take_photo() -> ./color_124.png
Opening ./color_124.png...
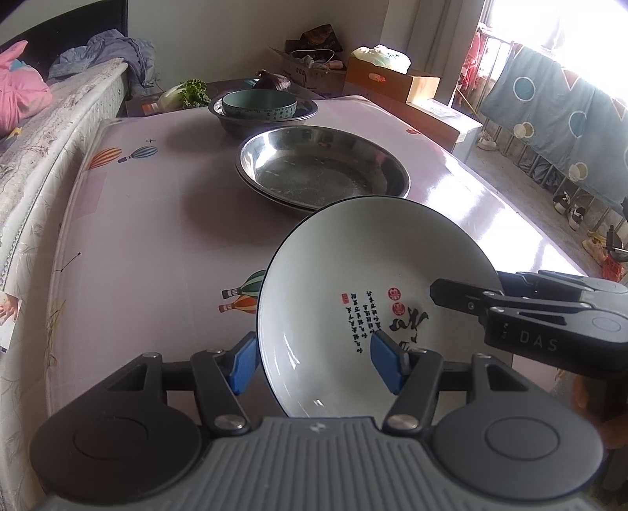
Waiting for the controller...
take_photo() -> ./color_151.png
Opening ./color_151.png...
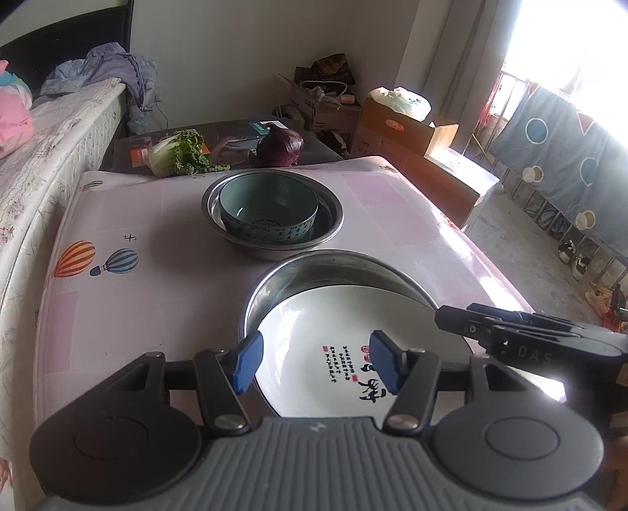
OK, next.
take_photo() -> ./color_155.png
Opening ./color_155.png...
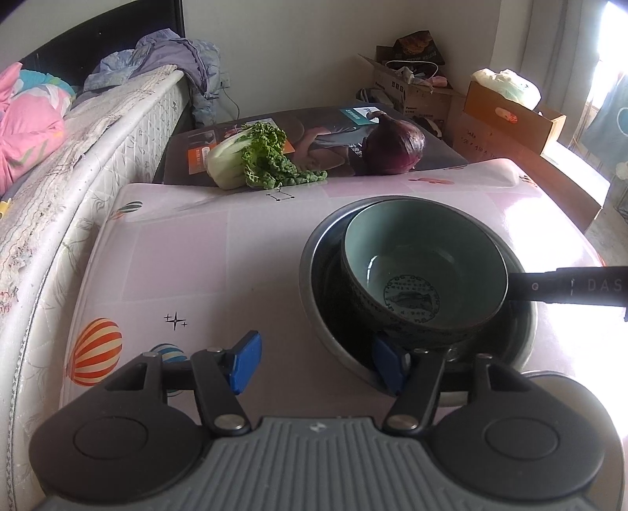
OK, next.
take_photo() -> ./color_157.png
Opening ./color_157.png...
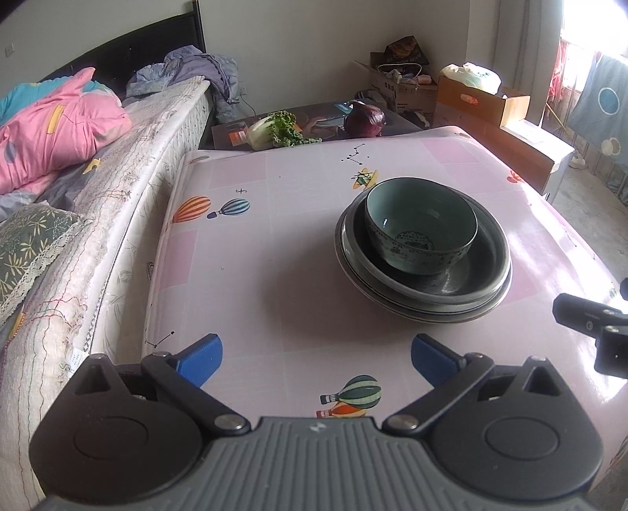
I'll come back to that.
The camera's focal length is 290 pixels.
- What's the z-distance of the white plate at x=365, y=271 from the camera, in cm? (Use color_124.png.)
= 20
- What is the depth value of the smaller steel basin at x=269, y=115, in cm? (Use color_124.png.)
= 36
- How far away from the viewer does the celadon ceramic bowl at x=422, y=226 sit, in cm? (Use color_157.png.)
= 31
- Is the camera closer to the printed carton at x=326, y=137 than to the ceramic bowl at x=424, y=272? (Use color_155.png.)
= no
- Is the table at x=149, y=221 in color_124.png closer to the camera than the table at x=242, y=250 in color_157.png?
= yes
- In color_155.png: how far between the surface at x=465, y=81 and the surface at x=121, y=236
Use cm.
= 150
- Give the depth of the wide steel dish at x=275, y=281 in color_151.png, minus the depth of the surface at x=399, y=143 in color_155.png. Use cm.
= -11
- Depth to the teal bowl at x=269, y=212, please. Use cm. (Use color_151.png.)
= 36
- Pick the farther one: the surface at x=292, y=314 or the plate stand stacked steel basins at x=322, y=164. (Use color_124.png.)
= plate stand stacked steel basins at x=322, y=164
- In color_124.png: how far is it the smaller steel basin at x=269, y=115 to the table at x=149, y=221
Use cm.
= 21
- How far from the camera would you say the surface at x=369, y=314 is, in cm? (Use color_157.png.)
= 28
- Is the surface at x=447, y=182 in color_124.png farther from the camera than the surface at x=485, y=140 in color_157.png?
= no
